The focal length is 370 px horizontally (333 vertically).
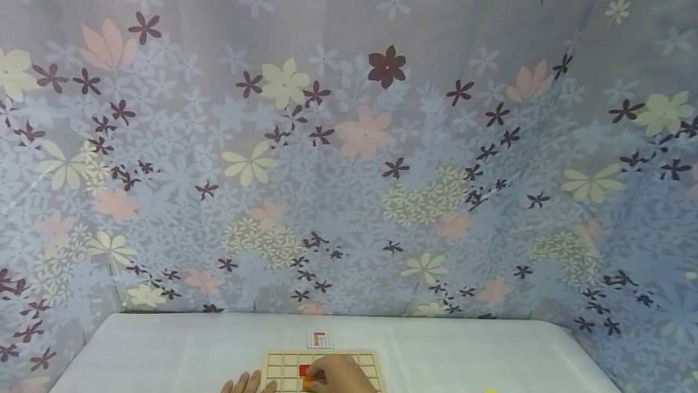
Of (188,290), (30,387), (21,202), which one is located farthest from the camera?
(188,290)

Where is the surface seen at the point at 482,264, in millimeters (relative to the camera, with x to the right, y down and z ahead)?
(279, 159, 809)

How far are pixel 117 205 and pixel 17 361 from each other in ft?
1.02

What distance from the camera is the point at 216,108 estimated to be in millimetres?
572

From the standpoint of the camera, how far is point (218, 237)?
2.261ft

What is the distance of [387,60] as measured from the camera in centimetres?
54.2

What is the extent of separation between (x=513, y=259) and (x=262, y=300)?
0.55 m

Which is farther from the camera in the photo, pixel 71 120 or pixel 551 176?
pixel 551 176

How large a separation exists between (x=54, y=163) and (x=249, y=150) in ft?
0.95

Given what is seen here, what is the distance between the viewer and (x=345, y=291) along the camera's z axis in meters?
0.81

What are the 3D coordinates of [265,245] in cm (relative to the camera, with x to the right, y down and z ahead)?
(-16.2, 10.5, 71.1)

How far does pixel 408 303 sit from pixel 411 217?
0.27m

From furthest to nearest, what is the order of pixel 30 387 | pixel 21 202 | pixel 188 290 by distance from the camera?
pixel 188 290, pixel 30 387, pixel 21 202

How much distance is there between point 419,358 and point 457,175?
1.338ft

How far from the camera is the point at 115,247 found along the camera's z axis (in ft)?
2.29

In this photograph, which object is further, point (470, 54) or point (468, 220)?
point (468, 220)

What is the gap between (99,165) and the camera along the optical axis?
60.6cm

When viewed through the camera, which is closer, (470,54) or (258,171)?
(470,54)

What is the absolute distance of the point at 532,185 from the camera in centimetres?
75.8

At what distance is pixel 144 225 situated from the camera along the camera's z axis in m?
0.68

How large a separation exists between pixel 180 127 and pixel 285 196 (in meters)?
0.21

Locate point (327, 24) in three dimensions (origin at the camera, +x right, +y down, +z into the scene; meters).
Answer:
(-0.030, -0.258, 0.515)

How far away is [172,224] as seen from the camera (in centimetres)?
66.9
